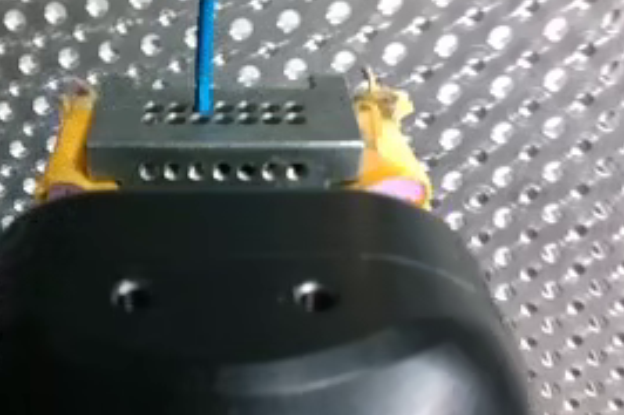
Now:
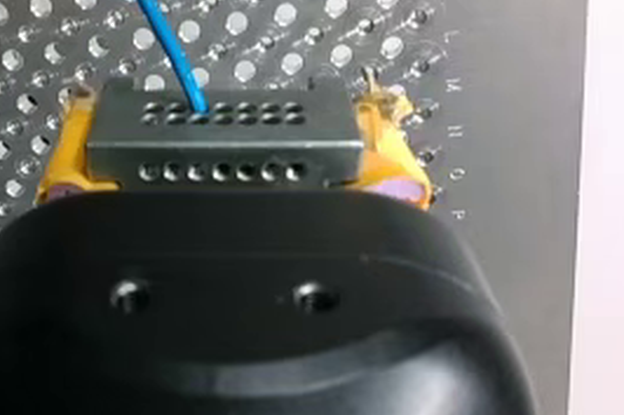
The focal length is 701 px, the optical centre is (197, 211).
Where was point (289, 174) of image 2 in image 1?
moved
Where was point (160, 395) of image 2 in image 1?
on the gripper
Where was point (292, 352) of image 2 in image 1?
on the gripper
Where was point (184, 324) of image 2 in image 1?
on the gripper
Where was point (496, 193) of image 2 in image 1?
out of view
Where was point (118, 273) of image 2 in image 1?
on the gripper
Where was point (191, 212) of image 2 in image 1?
on the gripper
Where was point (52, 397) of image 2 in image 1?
on the gripper
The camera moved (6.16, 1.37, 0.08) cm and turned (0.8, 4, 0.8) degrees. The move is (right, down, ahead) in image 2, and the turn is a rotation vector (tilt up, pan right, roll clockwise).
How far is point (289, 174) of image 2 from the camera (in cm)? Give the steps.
Same point in image 1: it moved, so can't triangulate
Estimated depth ~ 12.2 cm
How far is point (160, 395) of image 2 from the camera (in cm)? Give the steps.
Same point in image 1: it moves with the camera, so can't triangulate
Estimated depth ~ 7.0 cm
